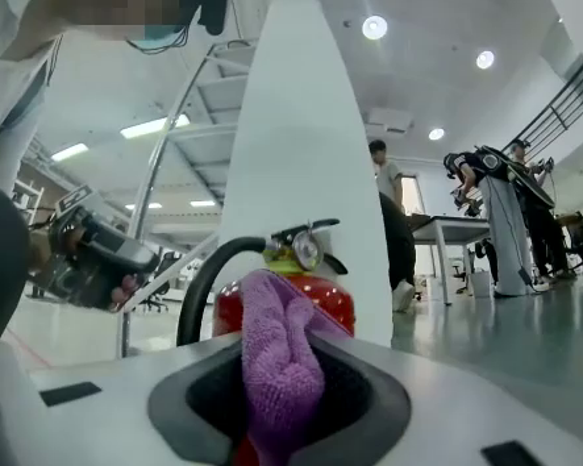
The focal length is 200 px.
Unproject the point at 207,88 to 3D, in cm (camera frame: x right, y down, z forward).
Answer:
(-47.3, -81.3, 91.2)

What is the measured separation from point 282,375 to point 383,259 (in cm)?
23.6

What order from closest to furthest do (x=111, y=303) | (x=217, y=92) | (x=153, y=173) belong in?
(x=111, y=303) → (x=153, y=173) → (x=217, y=92)

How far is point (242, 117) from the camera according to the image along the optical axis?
0.362 m

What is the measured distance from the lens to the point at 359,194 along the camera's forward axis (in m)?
0.296

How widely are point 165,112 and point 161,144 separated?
100.33 inches

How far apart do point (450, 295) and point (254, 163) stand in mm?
1836

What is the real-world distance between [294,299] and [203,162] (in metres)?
0.989

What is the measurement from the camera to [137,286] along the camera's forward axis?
0.199 meters

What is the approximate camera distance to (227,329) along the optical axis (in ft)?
0.427

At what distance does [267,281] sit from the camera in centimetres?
10.8

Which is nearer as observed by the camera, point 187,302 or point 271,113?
point 187,302

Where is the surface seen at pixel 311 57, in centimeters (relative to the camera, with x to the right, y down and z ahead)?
(5.7, -48.5, 43.6)

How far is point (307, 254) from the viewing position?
17.1 cm

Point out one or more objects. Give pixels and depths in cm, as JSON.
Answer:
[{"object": "black hose", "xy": [199, 282], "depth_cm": 11.5}, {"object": "round gauge", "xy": [305, 246], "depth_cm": 17.4}]

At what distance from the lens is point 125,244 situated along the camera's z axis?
17.8 cm

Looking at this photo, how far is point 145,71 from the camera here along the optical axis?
1.719m

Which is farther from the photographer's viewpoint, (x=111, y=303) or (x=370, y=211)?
(x=370, y=211)
